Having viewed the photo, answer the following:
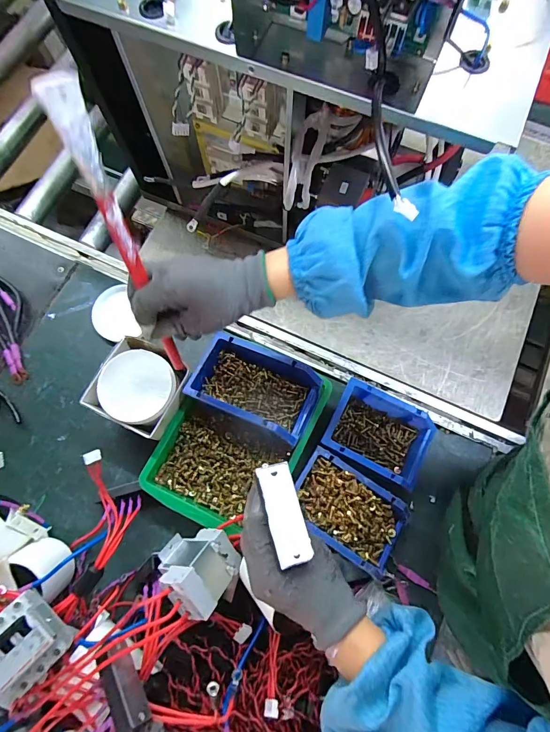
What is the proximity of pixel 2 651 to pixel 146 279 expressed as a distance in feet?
1.30

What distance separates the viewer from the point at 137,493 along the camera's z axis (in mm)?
518

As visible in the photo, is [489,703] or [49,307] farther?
[49,307]

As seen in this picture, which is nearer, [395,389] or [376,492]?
[376,492]

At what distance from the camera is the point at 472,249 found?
27.5 cm

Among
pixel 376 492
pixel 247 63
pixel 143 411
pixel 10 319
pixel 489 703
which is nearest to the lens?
pixel 489 703

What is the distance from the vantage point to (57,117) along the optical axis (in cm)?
22.5

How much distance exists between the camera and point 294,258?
1.083ft

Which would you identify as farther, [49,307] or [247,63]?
[49,307]

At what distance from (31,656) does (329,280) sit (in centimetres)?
47.7

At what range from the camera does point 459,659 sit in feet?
1.54

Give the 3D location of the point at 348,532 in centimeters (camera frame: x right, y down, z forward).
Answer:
(9.5, 21.6, 46.5)

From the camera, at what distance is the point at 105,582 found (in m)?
0.51

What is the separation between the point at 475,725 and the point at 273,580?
0.540 ft

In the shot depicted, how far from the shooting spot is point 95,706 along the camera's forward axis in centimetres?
38.5

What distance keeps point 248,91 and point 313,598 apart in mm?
550

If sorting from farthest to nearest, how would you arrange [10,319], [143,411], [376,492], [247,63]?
[10,319], [143,411], [376,492], [247,63]

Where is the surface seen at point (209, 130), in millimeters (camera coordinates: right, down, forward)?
(-103, -367, 557)

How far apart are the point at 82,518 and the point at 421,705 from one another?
1.570 feet

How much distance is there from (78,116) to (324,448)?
0.43 meters

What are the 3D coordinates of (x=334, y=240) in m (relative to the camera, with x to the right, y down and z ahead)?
(0.050, -0.106, 0.303)

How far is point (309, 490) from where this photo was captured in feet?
1.56

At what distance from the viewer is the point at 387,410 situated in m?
0.55
